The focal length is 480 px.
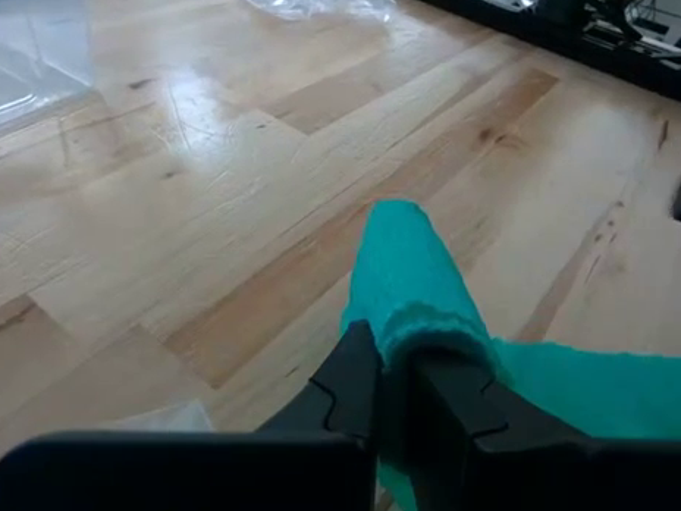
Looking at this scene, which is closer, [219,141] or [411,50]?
[219,141]

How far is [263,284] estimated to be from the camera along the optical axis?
21.3cm

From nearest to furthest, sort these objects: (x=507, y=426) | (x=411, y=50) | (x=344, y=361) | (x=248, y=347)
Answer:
(x=507, y=426) < (x=344, y=361) < (x=248, y=347) < (x=411, y=50)

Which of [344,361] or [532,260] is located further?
[532,260]

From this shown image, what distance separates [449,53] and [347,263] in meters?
0.306

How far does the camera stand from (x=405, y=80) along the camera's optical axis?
388 millimetres

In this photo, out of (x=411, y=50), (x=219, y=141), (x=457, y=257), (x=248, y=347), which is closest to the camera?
(x=248, y=347)

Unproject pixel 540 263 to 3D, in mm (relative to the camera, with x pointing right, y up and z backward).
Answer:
(106, -4, -252)

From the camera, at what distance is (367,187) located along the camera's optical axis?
0.276m

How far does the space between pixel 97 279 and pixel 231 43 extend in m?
0.262

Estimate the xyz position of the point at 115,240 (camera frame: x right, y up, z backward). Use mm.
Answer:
(-104, 7, -217)

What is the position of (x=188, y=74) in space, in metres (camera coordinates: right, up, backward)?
(-0.108, 0.129, -0.337)

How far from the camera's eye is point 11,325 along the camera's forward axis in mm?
178

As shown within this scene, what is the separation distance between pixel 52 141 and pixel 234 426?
0.198 metres

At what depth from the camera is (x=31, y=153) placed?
0.821 ft

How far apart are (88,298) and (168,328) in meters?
0.036

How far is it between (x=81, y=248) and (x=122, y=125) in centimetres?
10.3

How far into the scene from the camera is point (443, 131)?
1.102 ft

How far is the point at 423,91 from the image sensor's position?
0.378 meters

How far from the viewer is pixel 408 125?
0.335 m

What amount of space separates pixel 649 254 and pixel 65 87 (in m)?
0.370

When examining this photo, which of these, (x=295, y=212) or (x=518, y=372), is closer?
(x=518, y=372)

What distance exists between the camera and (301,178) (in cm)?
27.2
